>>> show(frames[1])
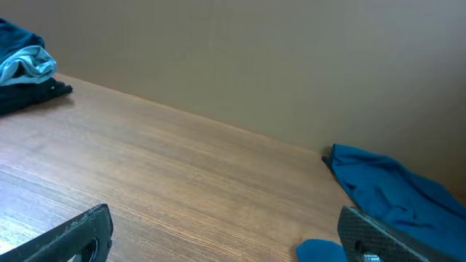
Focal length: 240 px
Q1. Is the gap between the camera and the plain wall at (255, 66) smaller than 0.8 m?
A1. Yes.

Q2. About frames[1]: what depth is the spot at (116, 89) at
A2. 0.688 m.

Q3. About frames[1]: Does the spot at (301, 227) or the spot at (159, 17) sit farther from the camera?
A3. The spot at (159, 17).

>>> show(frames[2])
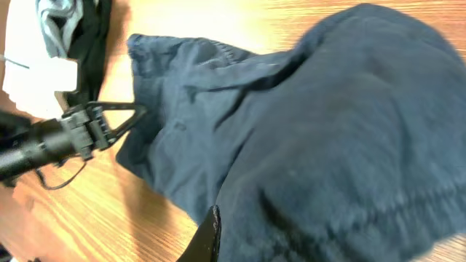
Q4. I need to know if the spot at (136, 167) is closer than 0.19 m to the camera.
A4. No.

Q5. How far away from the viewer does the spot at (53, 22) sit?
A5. 0.408 m.

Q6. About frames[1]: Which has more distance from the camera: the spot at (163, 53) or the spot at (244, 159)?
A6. The spot at (163, 53).

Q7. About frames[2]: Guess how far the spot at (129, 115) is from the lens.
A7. 0.424 m.

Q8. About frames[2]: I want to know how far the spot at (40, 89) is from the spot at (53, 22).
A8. 0.139 m.

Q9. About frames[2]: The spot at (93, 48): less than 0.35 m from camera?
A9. No.

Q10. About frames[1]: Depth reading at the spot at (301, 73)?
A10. 0.549 m.

